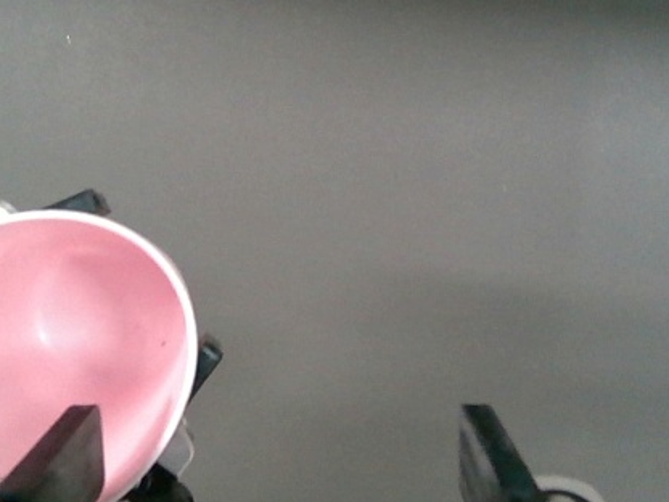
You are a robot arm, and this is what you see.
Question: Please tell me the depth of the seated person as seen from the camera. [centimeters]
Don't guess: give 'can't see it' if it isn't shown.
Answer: can't see it

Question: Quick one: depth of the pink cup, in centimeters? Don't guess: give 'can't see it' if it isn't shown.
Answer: 19.1

